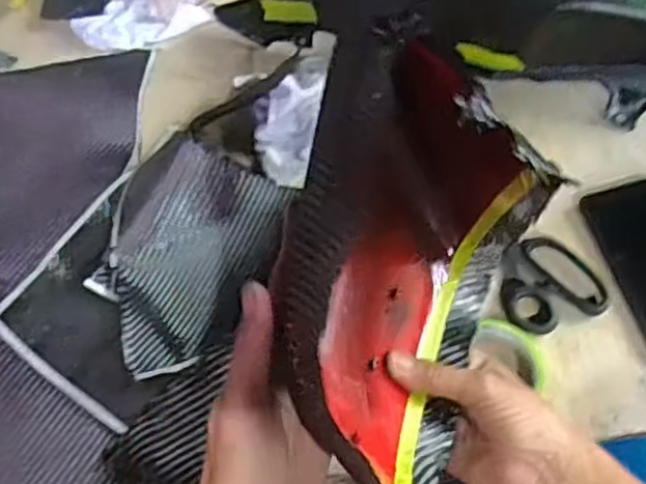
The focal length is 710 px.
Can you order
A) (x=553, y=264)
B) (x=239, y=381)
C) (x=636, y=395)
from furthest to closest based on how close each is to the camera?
(x=553, y=264), (x=636, y=395), (x=239, y=381)

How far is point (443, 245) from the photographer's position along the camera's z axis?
45.3 centimetres

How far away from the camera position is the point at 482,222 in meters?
0.433

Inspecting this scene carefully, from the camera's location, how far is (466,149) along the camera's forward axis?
0.443m

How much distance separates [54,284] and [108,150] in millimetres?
162

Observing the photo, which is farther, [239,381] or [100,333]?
[100,333]

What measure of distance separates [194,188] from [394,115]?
26.5 cm

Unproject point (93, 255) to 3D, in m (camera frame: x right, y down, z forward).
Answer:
(-0.194, 0.013, 0.633)

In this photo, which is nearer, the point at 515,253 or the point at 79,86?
the point at 515,253

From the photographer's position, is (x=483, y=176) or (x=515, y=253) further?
(x=515, y=253)

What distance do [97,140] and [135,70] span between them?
8.6cm

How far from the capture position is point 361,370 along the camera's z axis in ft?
1.295

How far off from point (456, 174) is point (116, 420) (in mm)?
327

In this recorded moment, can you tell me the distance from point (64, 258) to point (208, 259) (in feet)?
0.419

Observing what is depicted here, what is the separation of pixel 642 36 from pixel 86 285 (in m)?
0.527

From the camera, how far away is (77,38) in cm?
77.8

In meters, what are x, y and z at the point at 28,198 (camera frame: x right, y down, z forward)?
(-0.276, -0.039, 0.712)

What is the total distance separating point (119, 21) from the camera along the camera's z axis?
30.23 inches

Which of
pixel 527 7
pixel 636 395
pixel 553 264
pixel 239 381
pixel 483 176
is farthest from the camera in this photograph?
pixel 527 7

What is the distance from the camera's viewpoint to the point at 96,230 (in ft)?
2.118

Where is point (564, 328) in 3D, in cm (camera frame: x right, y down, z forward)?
(19.9, 7.1, 56.1)

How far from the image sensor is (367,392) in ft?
1.291

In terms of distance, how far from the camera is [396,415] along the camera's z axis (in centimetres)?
39.3
